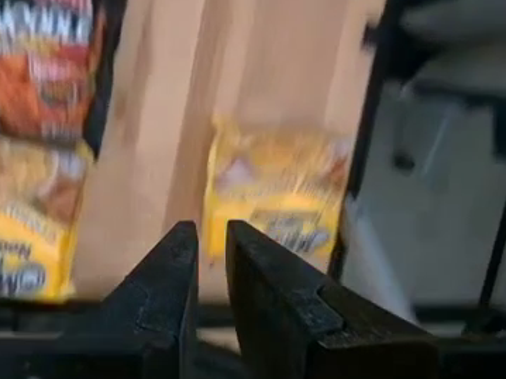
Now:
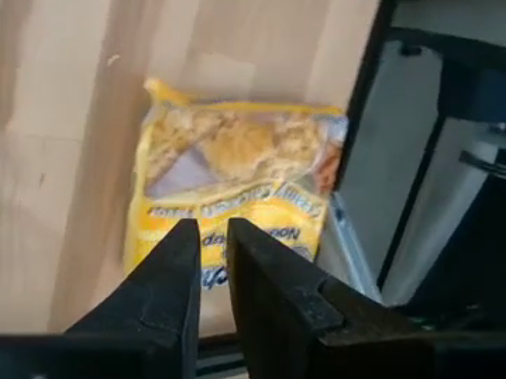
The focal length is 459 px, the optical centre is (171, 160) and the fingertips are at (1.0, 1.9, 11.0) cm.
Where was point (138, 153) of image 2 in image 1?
[209, 161]
